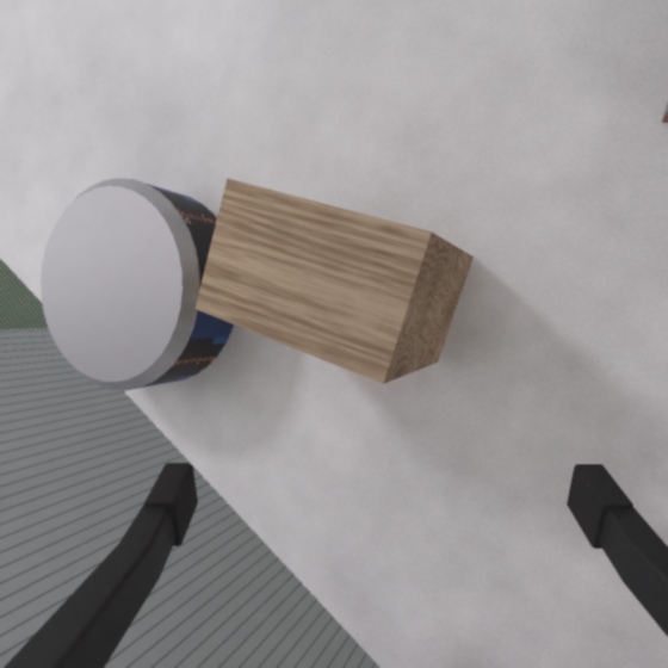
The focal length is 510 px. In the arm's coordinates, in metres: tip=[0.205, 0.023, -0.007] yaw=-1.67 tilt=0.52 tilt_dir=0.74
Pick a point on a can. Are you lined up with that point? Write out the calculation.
Can: at (131, 285)
Where the gripper would land: (420, 447)
Offset right in the picture ≈ -0.104 m
Offset up in the picture ≈ 0.060 m
Picture right, in the arm's axes = (cos(yaw), sin(yaw)) = (cos(-1.67), sin(-1.67)) = (-0.099, -0.995)
Picture up, in the arm's axes = (-sin(yaw), cos(yaw)) = (0.995, -0.099)
Move = offset right × picture right + offset up × picture up = -0.104 × (-0.099, -0.995) + 0.060 × (0.995, -0.099) = (0.070, 0.098) m
Target = tip + move = (0.205, 0.023) + (0.070, 0.098) = (0.275, 0.121) m
Length of the move = √(0.070² + 0.098²) = 0.120 m
Lined up (within 0.02 m)? 0.120 ≥ 0.02, so no
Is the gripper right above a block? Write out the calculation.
Block: at (332, 282)
Where the gripper would land: (420, 447)
Offset right in the picture ≈ -0.008 m
Offset up in the picture ≈ 0.058 m
Picture right, in the arm's axes = (cos(yaw), sin(yaw)) = (cos(-1.67), sin(-1.67)) = (-0.099, -0.995)
Picture up, in the arm's axes = (-sin(yaw), cos(yaw)) = (0.995, -0.099)
Move = offset right × picture right + offset up × picture up = -0.008 × (-0.099, -0.995) + 0.058 × (0.995, -0.099) = (0.059, 0.002) m
Target = tip + move = (0.205, 0.023) + (0.059, 0.002) = (0.264, 0.025) m
Length of the move = √(0.059² + 0.002²) = 0.059 m
Lined up (within 0.02 m)? 0.059 ≥ 0.02, so no
